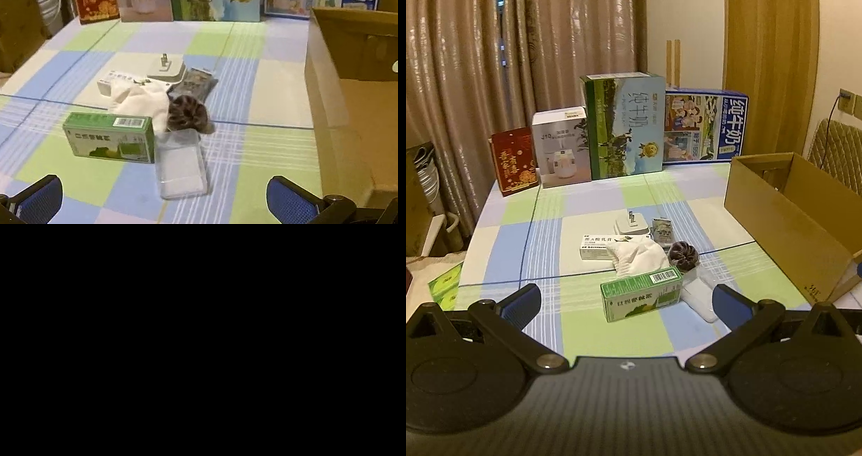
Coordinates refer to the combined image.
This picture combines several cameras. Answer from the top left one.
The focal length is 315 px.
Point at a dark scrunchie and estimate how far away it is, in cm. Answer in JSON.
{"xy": [187, 113], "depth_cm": 41.9}
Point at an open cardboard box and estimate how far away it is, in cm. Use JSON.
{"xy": [387, 106], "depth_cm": 40.4}
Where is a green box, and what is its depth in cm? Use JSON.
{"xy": [110, 138], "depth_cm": 38.5}
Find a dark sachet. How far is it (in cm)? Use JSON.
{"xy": [195, 81], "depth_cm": 48.5}
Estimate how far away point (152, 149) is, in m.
0.40
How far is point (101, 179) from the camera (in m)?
0.38
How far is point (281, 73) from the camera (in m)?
0.51
